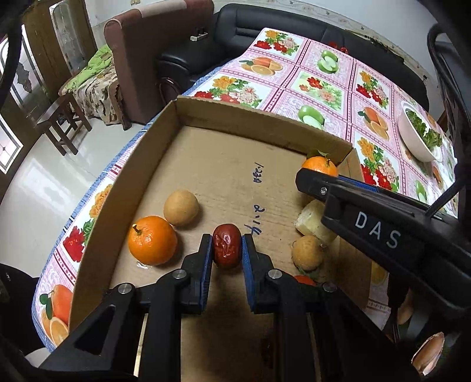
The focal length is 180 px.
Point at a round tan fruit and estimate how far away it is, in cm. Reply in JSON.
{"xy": [180, 207], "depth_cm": 12.9}
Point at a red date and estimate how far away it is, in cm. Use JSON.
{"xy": [226, 245], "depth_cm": 11.2}
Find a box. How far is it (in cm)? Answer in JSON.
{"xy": [141, 164], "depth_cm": 14.7}
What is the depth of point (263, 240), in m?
0.14
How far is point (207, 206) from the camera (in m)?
0.15
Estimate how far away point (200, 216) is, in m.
0.15
